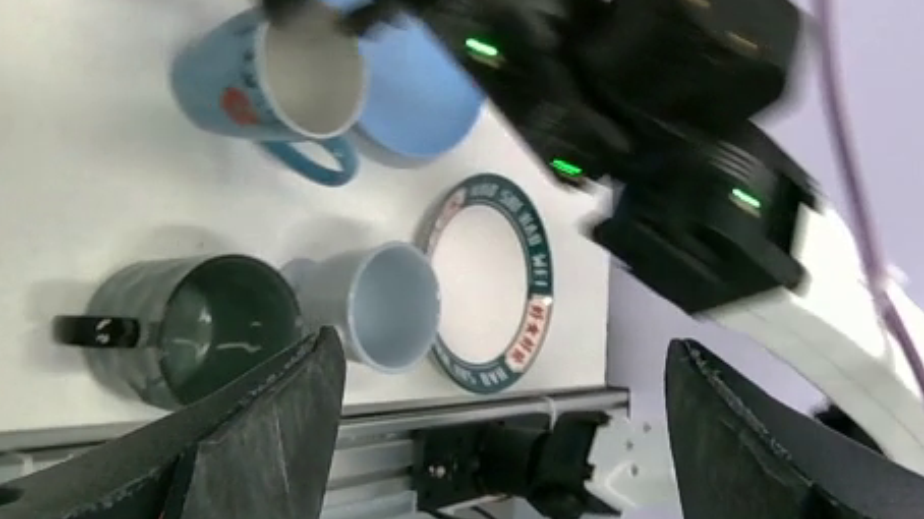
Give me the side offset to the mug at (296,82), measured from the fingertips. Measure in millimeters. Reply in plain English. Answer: My estimate is 145 millimetres to the left.
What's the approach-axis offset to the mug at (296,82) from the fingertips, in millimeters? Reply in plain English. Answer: Approximately 311 millimetres.
